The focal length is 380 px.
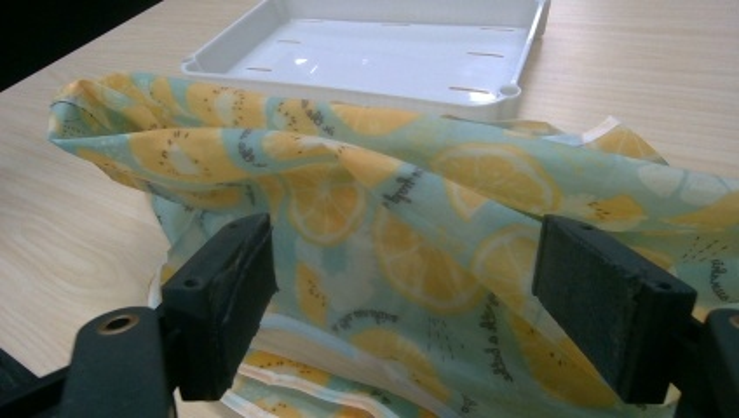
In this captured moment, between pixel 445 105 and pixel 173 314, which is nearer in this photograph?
pixel 173 314

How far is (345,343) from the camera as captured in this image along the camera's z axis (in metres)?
0.175

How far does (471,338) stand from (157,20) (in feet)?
2.176

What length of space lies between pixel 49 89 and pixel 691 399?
2.110 feet

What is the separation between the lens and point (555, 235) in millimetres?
91

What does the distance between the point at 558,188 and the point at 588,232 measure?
36 mm

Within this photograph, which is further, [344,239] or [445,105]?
[445,105]

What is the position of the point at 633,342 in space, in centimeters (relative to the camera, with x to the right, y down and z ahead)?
(4.7, 2.3, 6.7)

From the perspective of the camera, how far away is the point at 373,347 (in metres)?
0.169

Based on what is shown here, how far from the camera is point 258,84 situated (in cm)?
33.4

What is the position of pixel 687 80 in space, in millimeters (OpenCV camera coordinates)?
(260, -105, 305)

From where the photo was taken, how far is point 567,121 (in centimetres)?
29.5

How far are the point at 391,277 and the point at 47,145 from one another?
42.8 cm

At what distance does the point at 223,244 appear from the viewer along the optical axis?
0.082 m

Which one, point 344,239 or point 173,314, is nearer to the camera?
point 173,314

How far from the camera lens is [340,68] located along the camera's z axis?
0.393 m

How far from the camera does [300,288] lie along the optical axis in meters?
0.175

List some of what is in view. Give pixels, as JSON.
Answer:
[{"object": "crumpled lemon-print cloth", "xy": [393, 209]}]
